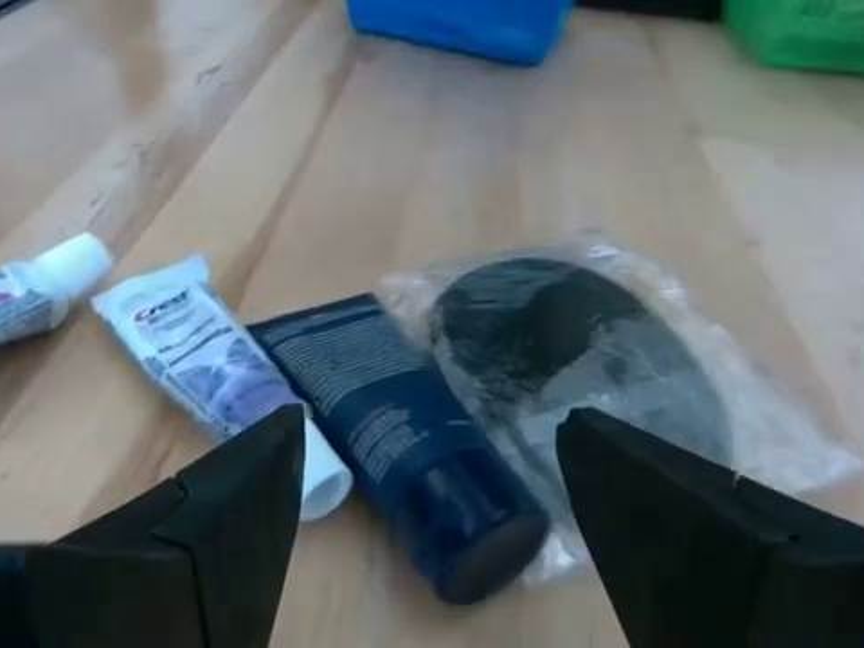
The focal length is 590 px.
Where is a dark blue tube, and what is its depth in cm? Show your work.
Position in the image: (398, 441)
Edge pixels: (353, 473), (456, 400)
Size in pixels = √((456 - 353)² + (473 - 400)²) = 126 px
True size ≈ 3.0 cm
Distance from the camera = focal length · true size / size in pixels = 590 · 3.0 / 126 = 14.0 cm
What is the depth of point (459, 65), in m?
0.351
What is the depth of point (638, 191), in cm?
25.8
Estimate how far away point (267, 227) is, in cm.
22.2
